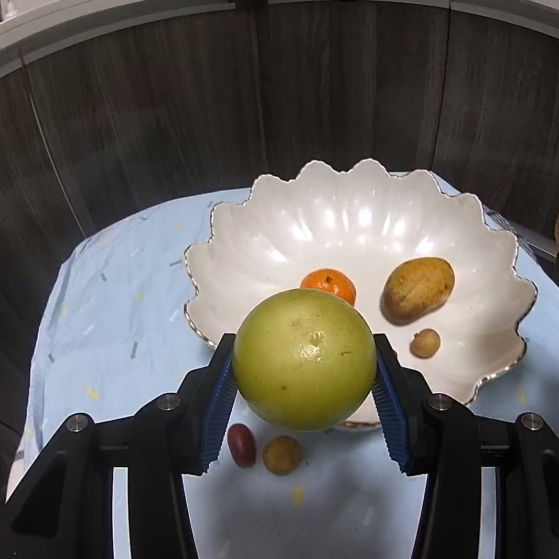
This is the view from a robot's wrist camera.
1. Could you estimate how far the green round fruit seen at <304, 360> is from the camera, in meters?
0.083 meters
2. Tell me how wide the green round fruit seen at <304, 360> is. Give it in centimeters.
4.3 centimeters
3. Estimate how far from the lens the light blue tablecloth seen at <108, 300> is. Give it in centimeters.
29.0 centimeters
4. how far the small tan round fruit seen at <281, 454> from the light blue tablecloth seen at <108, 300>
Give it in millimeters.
234 millimeters
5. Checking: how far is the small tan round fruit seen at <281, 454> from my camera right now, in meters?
0.178 meters
